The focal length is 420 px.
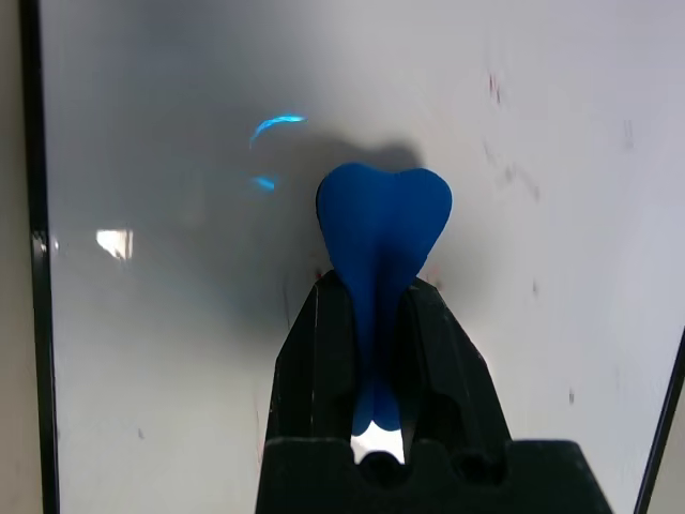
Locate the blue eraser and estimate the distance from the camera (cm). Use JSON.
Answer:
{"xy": [382, 229], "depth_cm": 10.9}

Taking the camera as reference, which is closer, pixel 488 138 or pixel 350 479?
pixel 350 479

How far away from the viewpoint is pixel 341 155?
12.2 centimetres

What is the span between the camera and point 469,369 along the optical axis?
3.32 inches

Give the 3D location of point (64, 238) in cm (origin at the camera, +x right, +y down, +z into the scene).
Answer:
(-7.2, -0.5, 11.1)

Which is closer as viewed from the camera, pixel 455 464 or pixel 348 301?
pixel 455 464

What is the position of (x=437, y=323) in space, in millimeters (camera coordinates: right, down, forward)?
(23, 15, 95)

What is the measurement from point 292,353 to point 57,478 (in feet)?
0.321

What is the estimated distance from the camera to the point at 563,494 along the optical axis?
60 millimetres

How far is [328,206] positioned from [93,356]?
0.266 feet

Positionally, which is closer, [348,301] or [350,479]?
[350,479]

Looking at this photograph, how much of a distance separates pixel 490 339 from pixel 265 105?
0.353ft

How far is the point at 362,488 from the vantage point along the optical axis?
0.192ft

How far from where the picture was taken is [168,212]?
0.115 m

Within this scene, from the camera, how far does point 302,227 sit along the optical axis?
4.93 inches

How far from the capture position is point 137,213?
4.47 inches

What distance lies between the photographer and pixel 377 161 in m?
0.124

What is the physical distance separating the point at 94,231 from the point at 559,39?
14.5 cm
